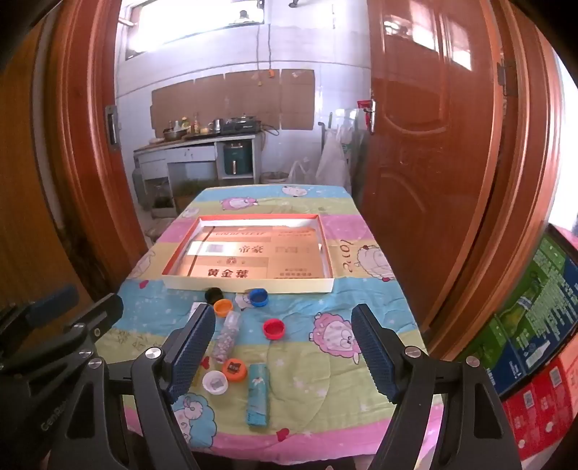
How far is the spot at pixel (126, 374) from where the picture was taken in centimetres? 5.8 cm
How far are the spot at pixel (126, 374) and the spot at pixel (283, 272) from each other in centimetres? 35.3 cm
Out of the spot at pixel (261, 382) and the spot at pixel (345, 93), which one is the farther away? the spot at pixel (345, 93)
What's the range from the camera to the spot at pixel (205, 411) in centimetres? 19.9 cm
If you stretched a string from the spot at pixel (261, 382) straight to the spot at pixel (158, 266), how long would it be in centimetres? 32.8 cm
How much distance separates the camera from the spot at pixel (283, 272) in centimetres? 40.6 cm
